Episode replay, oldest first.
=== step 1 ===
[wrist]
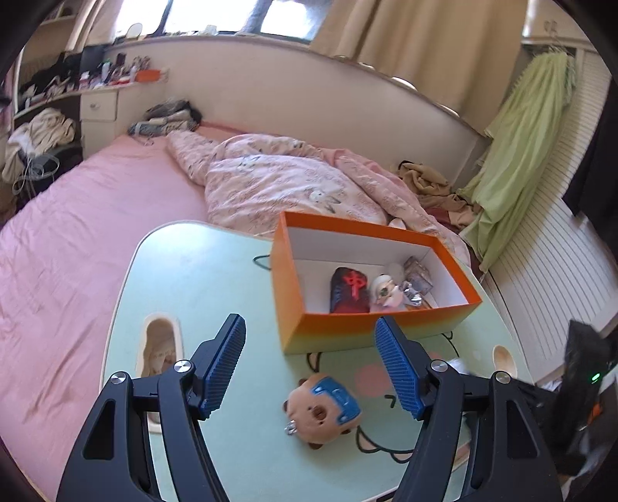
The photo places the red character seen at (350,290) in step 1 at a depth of 24.3 cm.
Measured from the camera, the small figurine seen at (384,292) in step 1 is 25.8 cm away.
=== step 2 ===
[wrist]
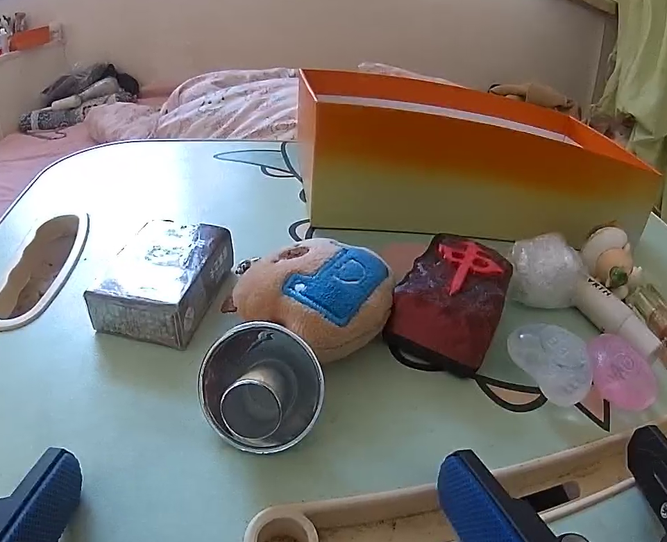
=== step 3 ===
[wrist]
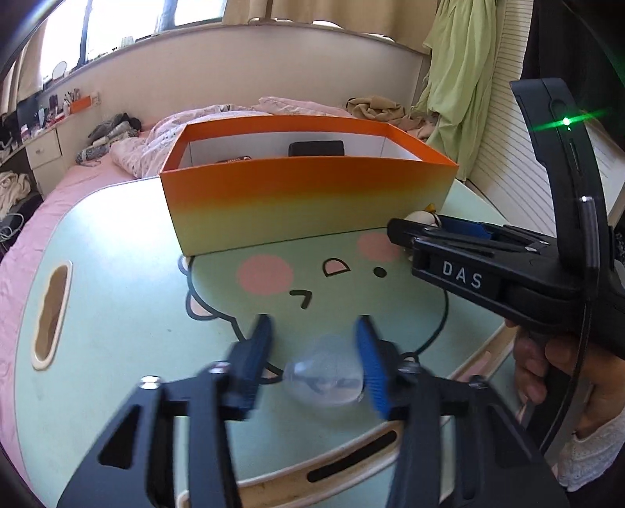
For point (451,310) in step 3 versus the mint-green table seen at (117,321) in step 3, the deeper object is point (451,310) in step 3.
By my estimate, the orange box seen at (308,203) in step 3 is 16.0 cm from the camera.
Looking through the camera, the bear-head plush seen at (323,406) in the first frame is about 14.5 cm away.
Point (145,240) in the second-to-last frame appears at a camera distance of 16.4 cm.
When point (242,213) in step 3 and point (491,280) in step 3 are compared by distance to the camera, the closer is point (491,280) in step 3.
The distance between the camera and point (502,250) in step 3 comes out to 8.7 cm.
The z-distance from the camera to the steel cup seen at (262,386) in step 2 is 10.8 cm.
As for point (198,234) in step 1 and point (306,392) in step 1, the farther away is point (198,234) in step 1.
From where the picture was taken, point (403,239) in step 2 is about 22.7 cm away.
